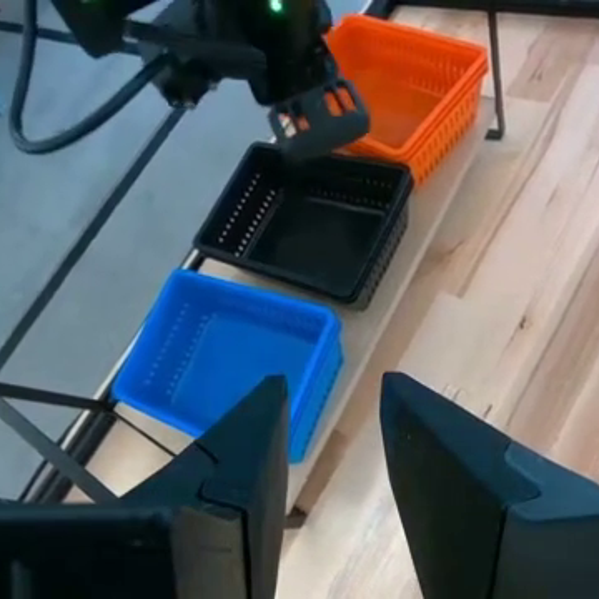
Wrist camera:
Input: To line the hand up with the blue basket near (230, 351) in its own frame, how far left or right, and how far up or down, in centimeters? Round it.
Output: It's 6 centimetres to the left and 14 centimetres down in the gripper's frame.
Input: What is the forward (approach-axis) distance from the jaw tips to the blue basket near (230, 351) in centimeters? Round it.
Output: Close to 32 centimetres.
